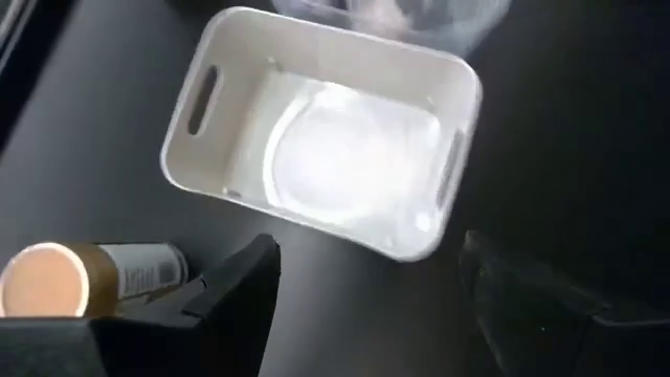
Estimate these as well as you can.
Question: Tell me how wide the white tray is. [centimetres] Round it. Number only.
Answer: 20

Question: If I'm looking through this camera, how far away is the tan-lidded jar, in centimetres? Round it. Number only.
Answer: 19

